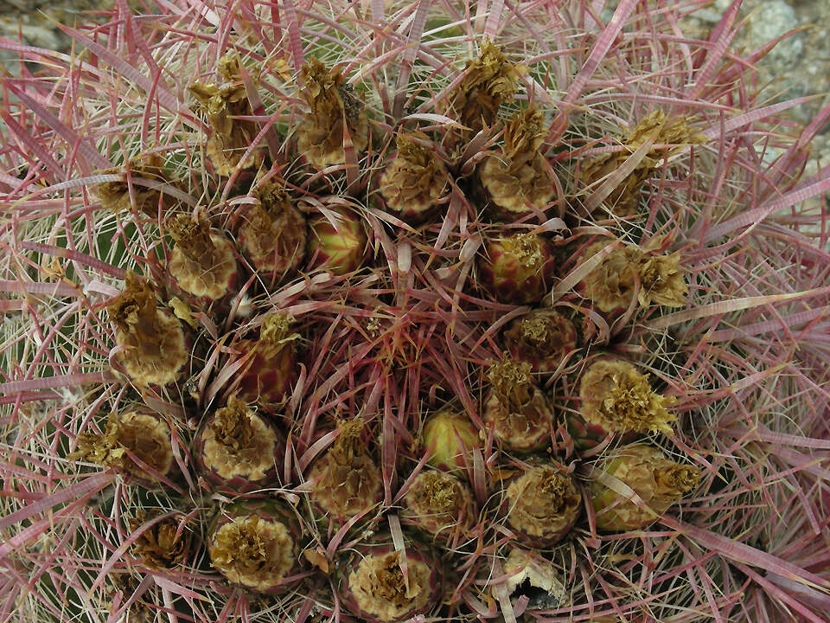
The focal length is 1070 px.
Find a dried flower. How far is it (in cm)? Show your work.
Pixel: (228, 119)
Endpoints: (220, 59), (233, 171)
Size in the image = √((233 - 220)² + (171 - 59)²) = 113 px
True size ≈ 3.8 cm
Distance from the camera = focal length · true size / size in the image = 1070 · 3.8 / 113 = 36.0 cm
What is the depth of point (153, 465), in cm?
35.5
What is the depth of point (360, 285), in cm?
35.9
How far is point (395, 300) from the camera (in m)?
0.362
